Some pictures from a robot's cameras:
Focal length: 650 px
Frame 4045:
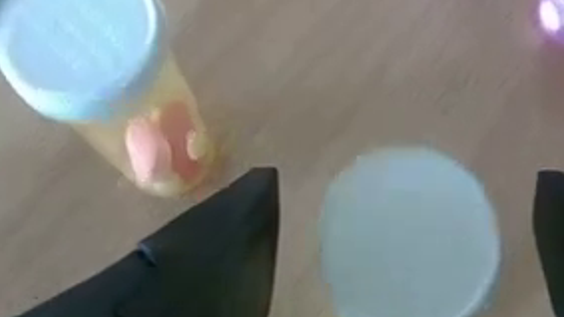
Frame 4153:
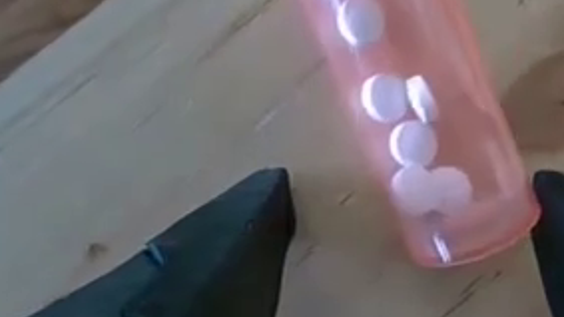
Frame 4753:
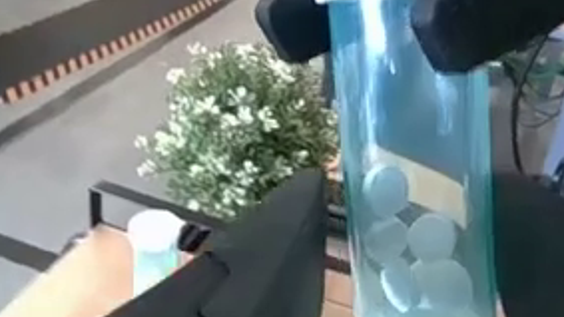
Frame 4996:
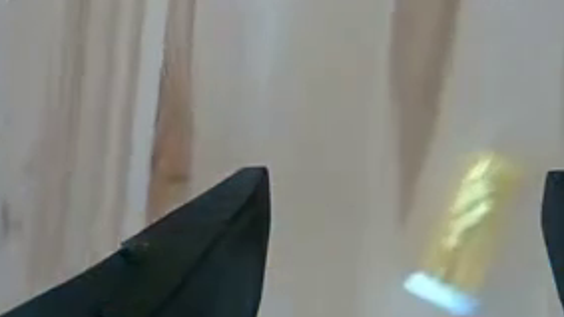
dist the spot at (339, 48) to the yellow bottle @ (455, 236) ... 0.096m
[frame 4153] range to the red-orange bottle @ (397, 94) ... 0.094m
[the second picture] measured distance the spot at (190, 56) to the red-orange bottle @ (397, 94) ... 0.039m
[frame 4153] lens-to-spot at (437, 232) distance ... 0.097m
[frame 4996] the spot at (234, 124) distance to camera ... 0.271m
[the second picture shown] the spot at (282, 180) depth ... 0.102m
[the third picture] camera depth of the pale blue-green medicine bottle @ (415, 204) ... 0.099m
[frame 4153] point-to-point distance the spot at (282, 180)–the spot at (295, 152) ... 0.013m
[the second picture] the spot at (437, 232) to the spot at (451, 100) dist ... 0.020m
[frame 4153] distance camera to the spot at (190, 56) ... 0.113m
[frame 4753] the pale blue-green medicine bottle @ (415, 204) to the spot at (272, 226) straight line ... 0.027m
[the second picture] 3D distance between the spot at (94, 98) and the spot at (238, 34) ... 0.026m
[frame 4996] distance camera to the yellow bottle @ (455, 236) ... 0.280m
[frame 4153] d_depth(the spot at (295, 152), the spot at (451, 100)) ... 0.020m
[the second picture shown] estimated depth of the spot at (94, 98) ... 0.112m
